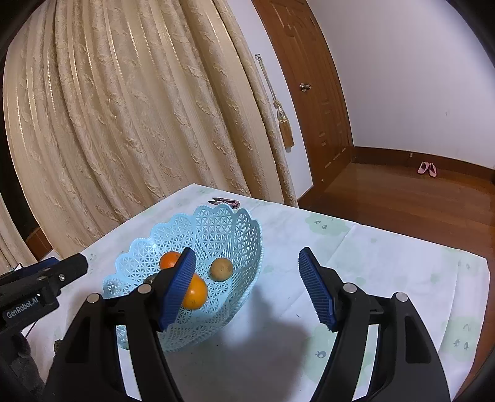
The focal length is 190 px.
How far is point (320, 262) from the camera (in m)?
0.185
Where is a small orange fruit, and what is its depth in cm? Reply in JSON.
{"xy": [196, 293], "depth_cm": 16.2}
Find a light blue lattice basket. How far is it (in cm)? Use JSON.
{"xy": [215, 232], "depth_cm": 25.8}
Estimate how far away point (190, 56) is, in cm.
60.9
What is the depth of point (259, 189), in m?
0.963
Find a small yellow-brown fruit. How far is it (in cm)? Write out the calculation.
Position in the image: (222, 268)
Endpoints: (209, 269), (233, 269)
Span in pixels = 233 - 209 = 24 px
True span: about 2.6 cm
Distance from the camera = focal length * true span / span in pixels = 190 * 2.6 / 24 = 20.6 cm
